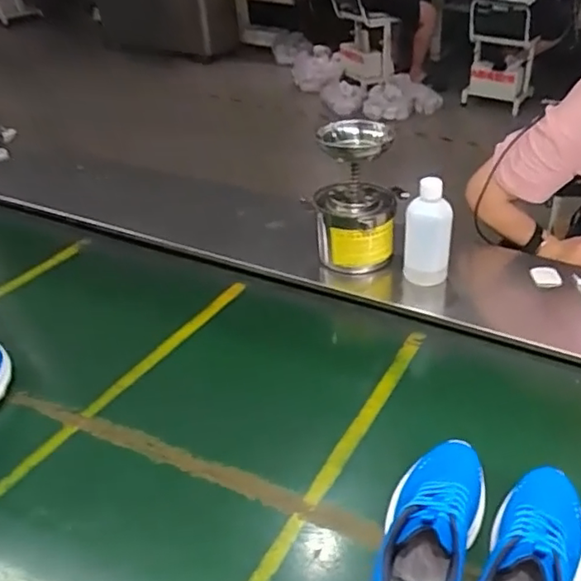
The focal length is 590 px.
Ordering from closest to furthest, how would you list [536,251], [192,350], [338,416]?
[338,416]
[192,350]
[536,251]

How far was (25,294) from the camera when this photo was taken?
1.131 meters

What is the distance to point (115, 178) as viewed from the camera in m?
1.386

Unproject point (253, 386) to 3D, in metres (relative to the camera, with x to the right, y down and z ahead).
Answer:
(-0.051, 0.152, 0.933)

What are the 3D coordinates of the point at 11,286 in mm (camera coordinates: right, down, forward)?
(-471, 2, 1152)

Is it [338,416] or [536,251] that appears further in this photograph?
[536,251]

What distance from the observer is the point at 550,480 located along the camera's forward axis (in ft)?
1.964

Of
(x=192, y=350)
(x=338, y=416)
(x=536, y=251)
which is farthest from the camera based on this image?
(x=536, y=251)

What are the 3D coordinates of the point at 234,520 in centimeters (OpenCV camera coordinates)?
(-5.9, 26.2, 66.8)

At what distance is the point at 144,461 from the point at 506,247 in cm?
74.5

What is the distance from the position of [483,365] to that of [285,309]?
0.338 meters

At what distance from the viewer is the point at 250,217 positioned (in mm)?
1221

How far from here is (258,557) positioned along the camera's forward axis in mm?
623

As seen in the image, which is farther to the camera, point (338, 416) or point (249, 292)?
point (249, 292)

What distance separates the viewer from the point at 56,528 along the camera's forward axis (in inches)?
27.39

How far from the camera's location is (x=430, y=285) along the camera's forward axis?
97.1 cm

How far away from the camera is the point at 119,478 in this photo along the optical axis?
741 millimetres

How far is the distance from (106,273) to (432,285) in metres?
0.579

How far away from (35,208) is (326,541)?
3.132 feet

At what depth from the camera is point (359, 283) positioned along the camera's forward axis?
39.99 inches

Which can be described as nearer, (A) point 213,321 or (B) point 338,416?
(B) point 338,416

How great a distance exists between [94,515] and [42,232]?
2.491 ft

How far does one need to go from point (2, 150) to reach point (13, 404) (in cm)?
82.7
